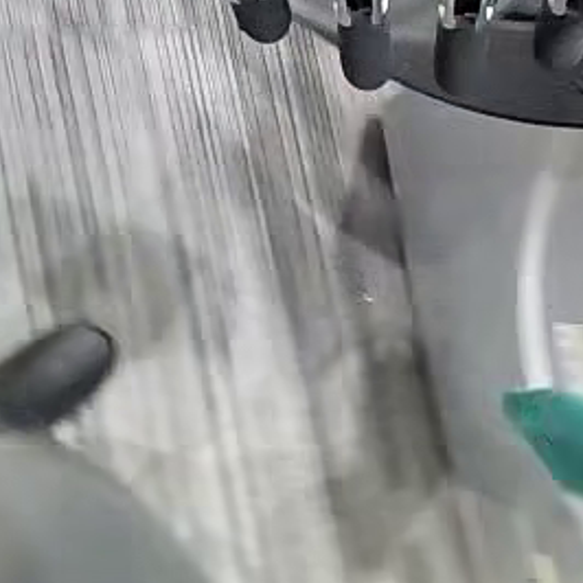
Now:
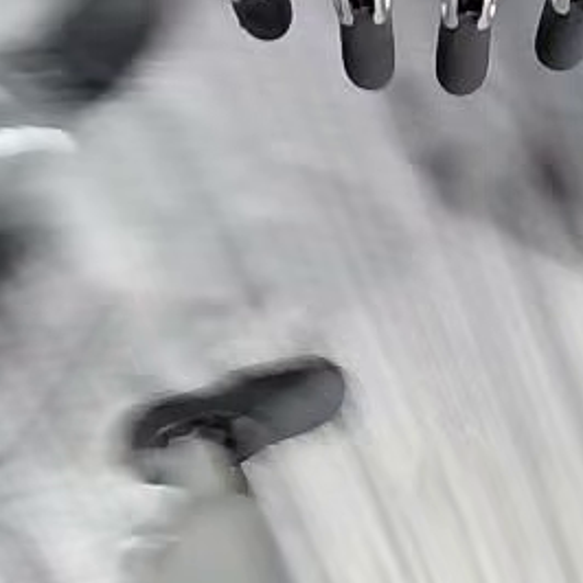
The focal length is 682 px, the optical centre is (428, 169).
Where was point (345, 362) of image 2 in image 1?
out of view
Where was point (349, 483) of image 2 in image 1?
out of view
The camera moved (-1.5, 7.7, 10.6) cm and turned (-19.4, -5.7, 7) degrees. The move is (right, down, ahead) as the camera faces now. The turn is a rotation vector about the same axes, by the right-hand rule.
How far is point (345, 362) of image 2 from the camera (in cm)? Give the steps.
Same point in image 1: out of view, so can't triangulate
Depth: about 58.4 cm
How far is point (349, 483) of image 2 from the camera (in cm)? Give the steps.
Same point in image 1: out of view, so can't triangulate
Depth: about 60.1 cm
